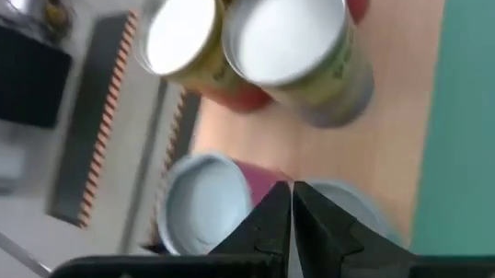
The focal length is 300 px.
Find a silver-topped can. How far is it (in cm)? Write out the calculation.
Location: (291, 46)
Edges: (237, 72), (354, 30)
Span in pixels = sqrt((354 - 237)^2 + (72 - 30)^2) = 124 px
Real span: about 6.4 cm
Distance = focal length * real span / span in pixels = 300 * 6.4 / 124 = 15.5 cm
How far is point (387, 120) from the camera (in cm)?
21.1
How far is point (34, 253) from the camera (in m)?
2.019
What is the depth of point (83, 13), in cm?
229.1
